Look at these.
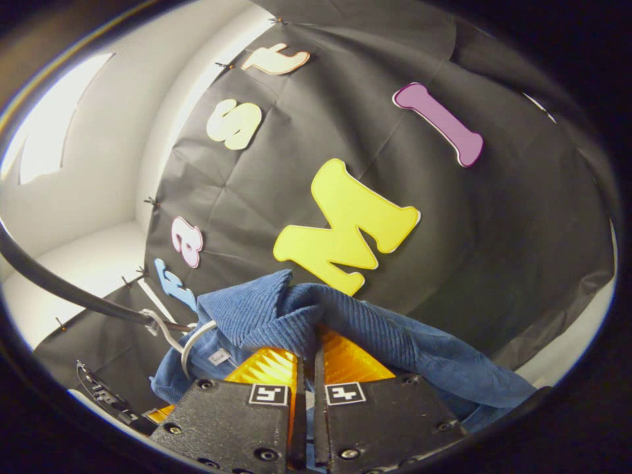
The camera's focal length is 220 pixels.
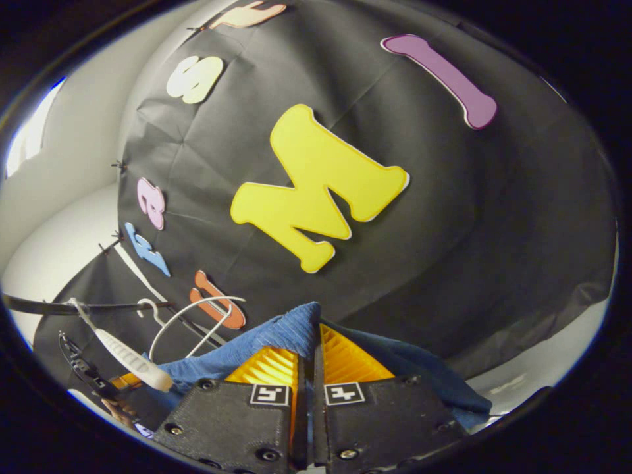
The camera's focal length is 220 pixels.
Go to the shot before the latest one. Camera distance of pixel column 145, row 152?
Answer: 1281 mm
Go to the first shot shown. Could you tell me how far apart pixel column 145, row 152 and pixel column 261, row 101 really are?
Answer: 1596 mm
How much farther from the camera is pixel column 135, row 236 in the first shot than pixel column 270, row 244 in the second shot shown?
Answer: 923 mm
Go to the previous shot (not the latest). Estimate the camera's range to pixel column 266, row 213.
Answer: 592 mm
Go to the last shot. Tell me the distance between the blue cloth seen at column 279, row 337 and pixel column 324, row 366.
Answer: 38 mm
